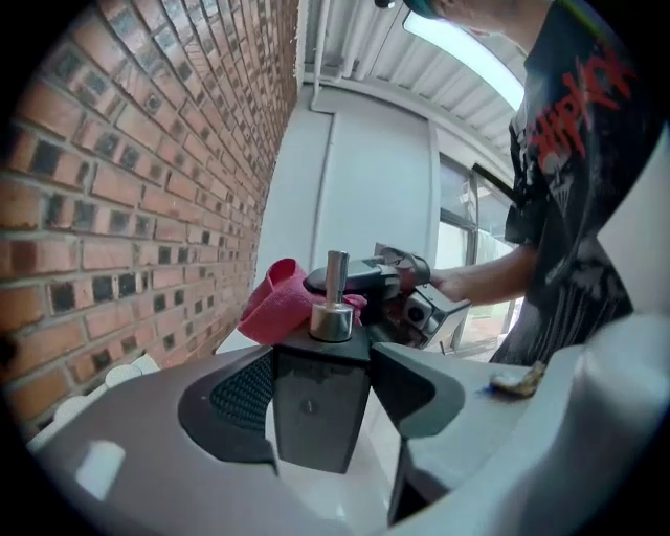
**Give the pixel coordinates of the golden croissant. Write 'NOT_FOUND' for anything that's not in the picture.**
NOT_FOUND

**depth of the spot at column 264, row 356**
7.2 cm

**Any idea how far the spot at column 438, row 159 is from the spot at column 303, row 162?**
125.0 cm

